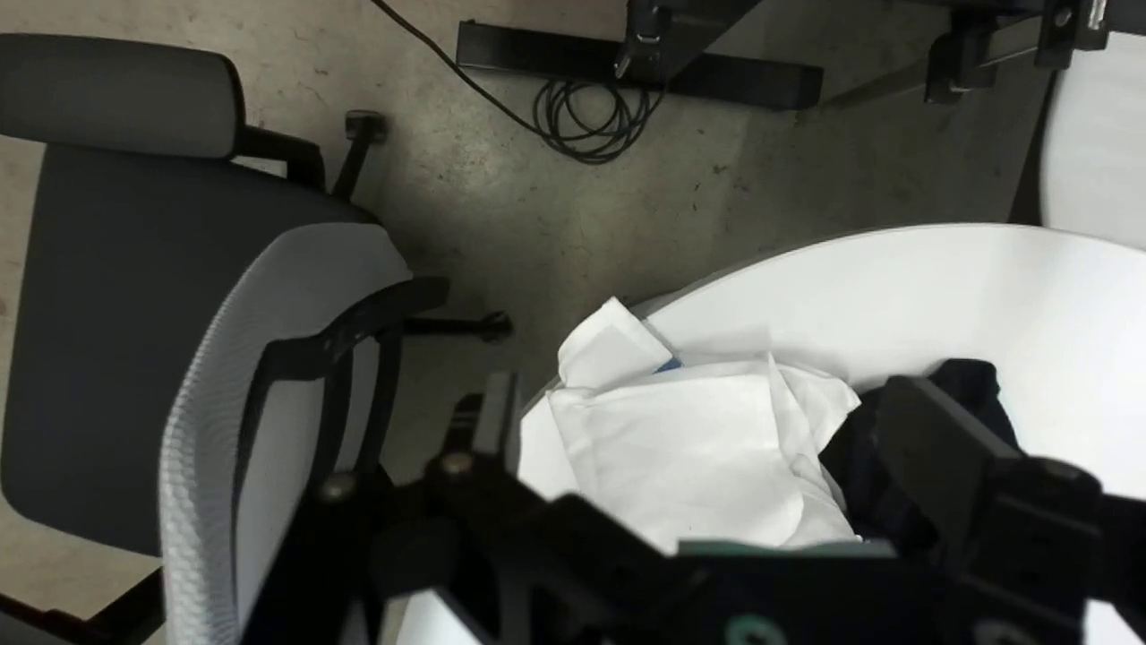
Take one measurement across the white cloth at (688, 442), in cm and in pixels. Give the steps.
True span: about 22.5 cm
Opposite edges: (548, 393), (830, 493)
Span in pixels = sqrt((830 - 548)^2 + (493 - 393)^2) = 299 px
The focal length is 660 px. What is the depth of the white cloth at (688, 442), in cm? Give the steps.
Distance from the camera = focal length * true span / span in pixels = 660 * 22.5 / 299 = 49.7 cm
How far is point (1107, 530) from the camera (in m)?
0.112
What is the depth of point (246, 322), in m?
0.398
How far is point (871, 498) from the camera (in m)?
0.499
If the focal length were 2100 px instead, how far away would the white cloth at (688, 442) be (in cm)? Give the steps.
Distance from the camera = focal length * true span / span in pixels = 2100 * 22.5 / 299 = 158.0 cm
